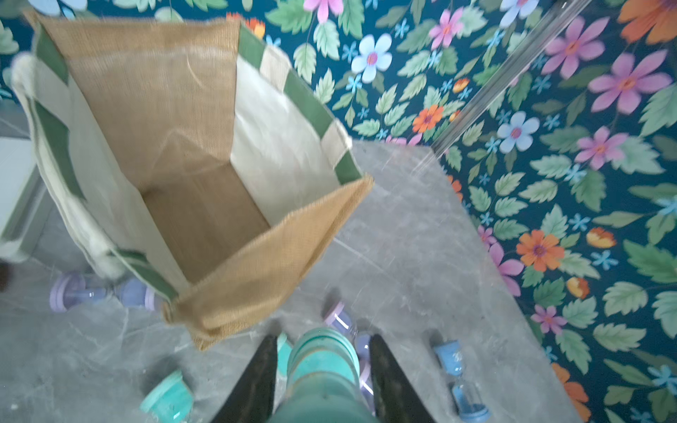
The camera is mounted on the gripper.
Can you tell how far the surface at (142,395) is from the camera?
Somewhere near 271 mm.
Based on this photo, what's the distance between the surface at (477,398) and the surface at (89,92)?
It's about 662 mm.
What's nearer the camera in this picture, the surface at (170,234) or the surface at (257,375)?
I'd say the surface at (257,375).
